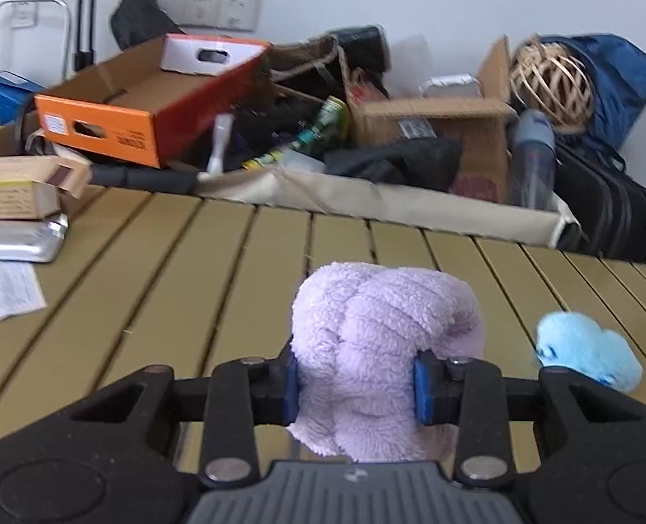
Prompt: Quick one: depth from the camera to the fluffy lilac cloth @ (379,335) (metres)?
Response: About 0.119m.

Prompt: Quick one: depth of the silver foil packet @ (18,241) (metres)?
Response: About 0.315m.

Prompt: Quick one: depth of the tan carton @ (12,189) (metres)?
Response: About 0.341m.

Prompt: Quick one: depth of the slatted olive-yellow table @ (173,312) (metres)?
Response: About 0.296m.

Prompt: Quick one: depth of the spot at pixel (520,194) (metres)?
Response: About 0.578m.

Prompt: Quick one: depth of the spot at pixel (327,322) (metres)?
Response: About 0.125m.

